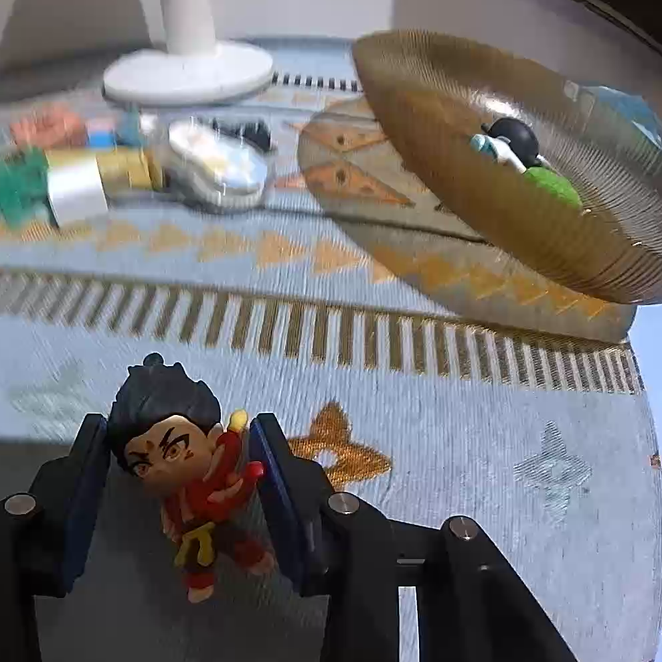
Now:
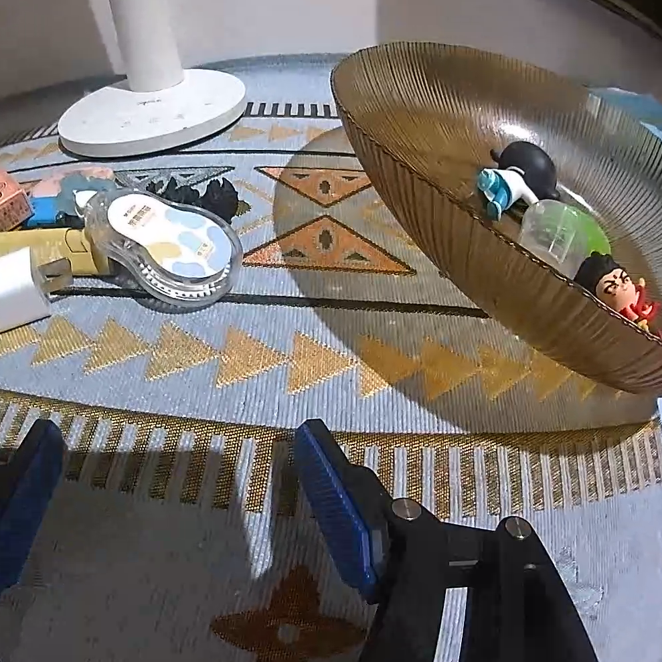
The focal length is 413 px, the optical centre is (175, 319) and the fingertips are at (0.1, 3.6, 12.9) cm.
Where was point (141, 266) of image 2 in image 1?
[195, 175]
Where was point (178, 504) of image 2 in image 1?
[227, 349]
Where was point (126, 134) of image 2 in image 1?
[167, 87]
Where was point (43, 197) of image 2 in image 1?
[97, 128]
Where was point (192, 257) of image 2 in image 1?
[238, 171]
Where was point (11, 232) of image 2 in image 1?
[72, 151]
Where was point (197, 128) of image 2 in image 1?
[231, 87]
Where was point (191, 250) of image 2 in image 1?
[238, 166]
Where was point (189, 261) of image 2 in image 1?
[235, 174]
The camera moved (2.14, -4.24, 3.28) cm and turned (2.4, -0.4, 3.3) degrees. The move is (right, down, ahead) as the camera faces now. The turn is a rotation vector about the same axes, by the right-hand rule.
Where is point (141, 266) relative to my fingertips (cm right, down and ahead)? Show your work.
Match in image 1: (195, 175)
Lens distortion: too large to triangulate
Estimated depth ~ 16.8 cm
Right of the camera = (x - centre x) * depth / focal length = (141 - 175) * 16.8 / 413 = -1.4 cm
Down from the camera = (y - centre y) * depth / focal length = (266 - 319) * 16.8 / 413 = -2.2 cm
From the fingertips = (right, down, depth) - fingertips = (-1.4, -2.2, 16.8) - (0.1, 3.6, 12.9) = (-1.5, -5.8, 3.9) cm
Between the fingers? no
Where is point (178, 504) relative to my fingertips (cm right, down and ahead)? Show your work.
Match in image 1: (227, 349)
Lens distortion: too large to triangulate
Estimated depth ~ 12.4 cm
Right of the camera ~ 0.1 cm
Down from the camera ~ 6.0 cm
From the fingertips = (right, down, depth) - fingertips = (0.1, 6.0, 12.4) - (0.1, 3.6, 12.9) = (0.0, 2.4, -0.5) cm
Between the fingers? no
